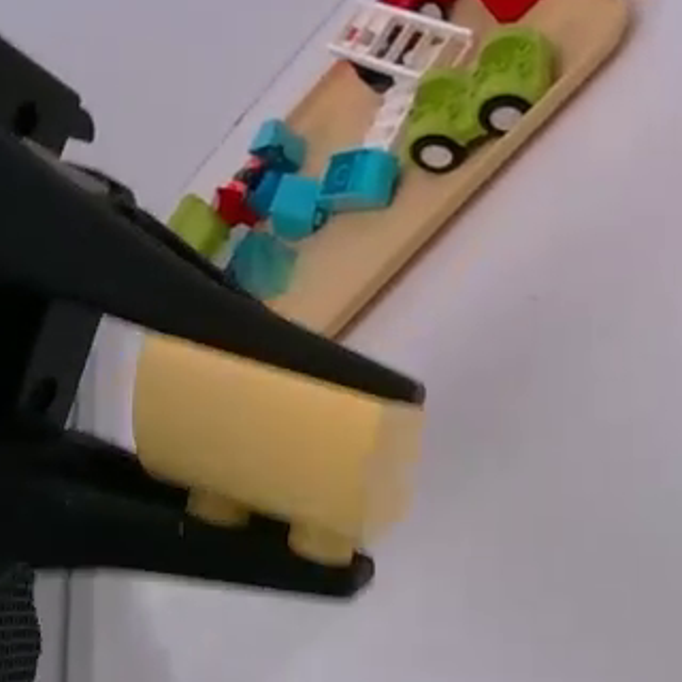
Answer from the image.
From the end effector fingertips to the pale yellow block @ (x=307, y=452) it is 2.2 centimeters.
